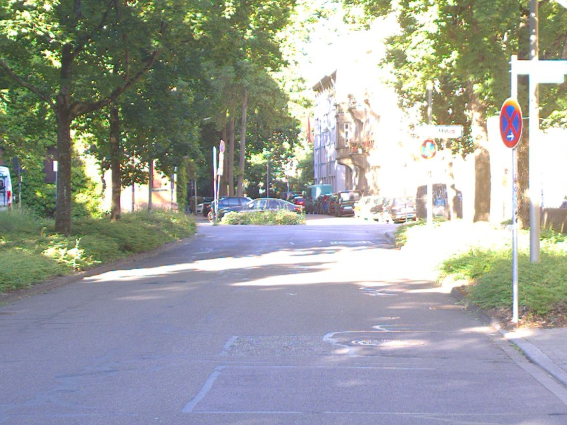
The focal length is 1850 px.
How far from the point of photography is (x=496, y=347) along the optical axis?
19.1m

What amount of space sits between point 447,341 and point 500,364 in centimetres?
261

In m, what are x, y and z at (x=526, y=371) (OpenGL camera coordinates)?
(2.20, -1.44, -16.67)

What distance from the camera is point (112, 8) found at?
43.8 meters

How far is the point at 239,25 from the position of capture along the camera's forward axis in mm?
49243

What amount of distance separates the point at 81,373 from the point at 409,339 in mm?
5118

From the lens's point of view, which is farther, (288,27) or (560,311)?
(288,27)

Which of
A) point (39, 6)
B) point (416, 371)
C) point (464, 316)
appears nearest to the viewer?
point (416, 371)

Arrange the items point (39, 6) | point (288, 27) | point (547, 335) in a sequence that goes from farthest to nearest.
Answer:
1. point (288, 27)
2. point (39, 6)
3. point (547, 335)

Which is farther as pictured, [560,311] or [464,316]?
[464,316]

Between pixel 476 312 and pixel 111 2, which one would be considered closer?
pixel 476 312

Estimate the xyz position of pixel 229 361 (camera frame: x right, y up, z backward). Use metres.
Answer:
(-0.50, -1.39, -17.35)

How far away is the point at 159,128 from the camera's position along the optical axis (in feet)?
186

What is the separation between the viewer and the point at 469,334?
20.9 m

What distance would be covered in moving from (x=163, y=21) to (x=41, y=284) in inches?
469

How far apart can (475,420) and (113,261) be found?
28.4 meters

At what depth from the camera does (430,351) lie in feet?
60.9

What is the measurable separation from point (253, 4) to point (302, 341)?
92.9ft

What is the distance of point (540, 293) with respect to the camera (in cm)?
2226

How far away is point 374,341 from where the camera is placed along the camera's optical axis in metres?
19.8

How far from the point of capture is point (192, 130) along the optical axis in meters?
55.4

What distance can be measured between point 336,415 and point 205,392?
1.89 meters

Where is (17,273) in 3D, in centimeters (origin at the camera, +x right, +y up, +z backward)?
(-425, -97, -2968)
